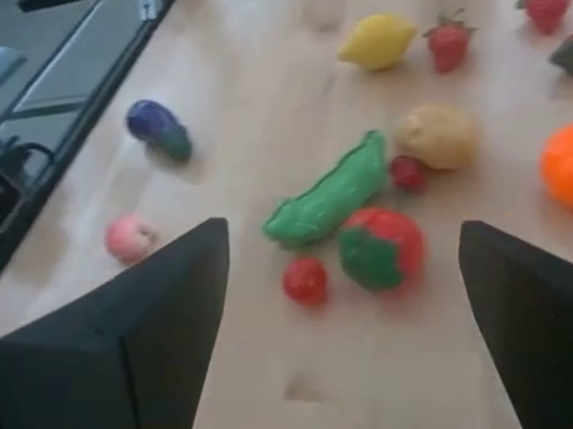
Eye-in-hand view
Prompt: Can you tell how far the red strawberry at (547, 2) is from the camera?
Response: That's 37 centimeters.

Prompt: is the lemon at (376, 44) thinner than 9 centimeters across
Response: Yes

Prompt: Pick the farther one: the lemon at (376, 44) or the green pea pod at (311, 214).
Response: Farther: the lemon

